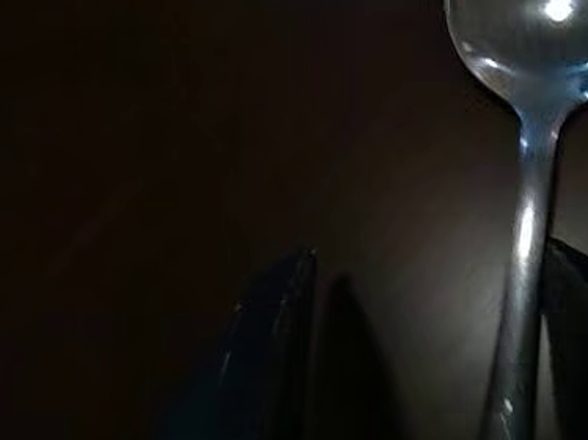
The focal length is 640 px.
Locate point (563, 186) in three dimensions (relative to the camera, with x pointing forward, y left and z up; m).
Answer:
(0.114, -0.050, 0.006)

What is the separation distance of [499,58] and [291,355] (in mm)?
67

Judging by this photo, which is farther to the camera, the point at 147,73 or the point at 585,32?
the point at 147,73

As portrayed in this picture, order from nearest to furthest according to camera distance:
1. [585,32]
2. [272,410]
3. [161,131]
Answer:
1. [272,410]
2. [585,32]
3. [161,131]

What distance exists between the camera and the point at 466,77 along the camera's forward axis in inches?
4.93

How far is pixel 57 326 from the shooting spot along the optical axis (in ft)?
0.472

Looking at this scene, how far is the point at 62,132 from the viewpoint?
0.531 feet

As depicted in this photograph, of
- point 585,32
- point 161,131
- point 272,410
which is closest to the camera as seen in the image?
point 272,410

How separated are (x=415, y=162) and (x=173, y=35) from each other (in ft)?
0.224

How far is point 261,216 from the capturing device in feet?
0.436

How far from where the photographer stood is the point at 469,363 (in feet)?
0.341

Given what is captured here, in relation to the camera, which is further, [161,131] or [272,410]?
[161,131]

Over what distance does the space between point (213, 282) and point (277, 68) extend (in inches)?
1.88

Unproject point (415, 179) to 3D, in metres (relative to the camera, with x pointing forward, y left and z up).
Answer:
(0.128, -0.025, 0.008)

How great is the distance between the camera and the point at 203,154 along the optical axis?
5.62 inches

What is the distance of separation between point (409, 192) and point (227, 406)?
2.72 inches

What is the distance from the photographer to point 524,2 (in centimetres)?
11.1

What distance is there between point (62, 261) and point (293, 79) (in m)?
0.065

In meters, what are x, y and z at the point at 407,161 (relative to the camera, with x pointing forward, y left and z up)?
(0.130, -0.024, 0.012)

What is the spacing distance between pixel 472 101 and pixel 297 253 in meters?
0.051

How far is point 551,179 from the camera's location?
0.365ft

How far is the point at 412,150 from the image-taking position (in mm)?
130

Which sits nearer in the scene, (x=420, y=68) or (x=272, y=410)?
(x=272, y=410)
